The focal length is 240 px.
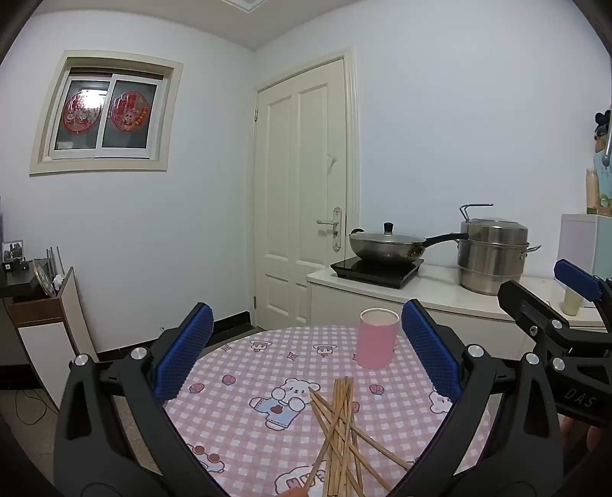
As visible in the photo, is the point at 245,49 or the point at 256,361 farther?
the point at 245,49

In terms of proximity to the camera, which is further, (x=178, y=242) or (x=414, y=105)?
(x=178, y=242)

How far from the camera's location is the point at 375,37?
1.034 meters

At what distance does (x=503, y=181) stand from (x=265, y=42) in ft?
7.029

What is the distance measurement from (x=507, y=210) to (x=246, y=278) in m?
1.875

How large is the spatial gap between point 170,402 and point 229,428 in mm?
119

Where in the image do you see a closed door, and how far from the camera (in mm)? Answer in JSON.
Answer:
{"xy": [302, 191], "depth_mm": 1486}

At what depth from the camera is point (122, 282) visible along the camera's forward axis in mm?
1156

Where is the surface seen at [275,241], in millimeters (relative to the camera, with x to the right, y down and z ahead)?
(-226, 42, 1673)

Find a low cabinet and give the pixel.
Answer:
[42,306]

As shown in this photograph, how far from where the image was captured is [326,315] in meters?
0.817

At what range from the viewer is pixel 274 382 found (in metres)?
0.377

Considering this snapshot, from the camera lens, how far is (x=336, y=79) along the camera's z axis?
1.242 meters

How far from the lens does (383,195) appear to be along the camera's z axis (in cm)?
115.3

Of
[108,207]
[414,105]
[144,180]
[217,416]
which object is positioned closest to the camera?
[217,416]

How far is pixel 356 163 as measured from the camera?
1.222 m

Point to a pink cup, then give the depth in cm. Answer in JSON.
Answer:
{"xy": [377, 338], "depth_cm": 40.6}

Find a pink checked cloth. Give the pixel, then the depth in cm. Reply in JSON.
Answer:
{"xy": [245, 386], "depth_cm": 35.7}

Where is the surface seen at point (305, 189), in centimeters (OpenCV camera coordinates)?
(-1.6, -28.8, 146.9)

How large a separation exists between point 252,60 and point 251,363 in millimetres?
2317

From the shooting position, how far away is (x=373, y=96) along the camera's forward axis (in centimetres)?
111.6
